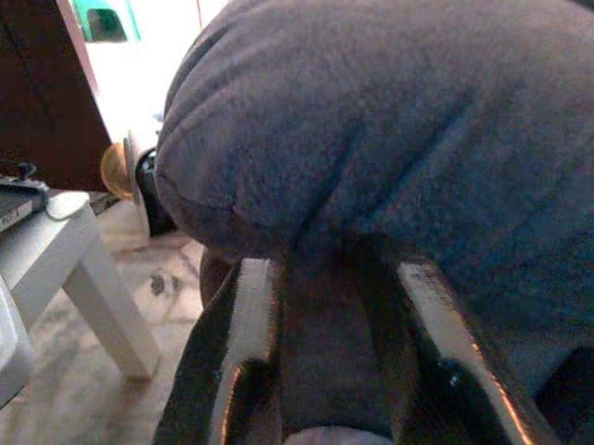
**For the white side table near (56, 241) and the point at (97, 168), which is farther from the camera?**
the point at (97, 168)

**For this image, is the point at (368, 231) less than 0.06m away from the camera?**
no

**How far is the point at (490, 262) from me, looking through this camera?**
about 10.5cm

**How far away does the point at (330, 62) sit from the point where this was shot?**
about 10.3cm

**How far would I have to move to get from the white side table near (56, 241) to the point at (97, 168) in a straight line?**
about 59.4cm

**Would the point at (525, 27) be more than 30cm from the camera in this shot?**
no

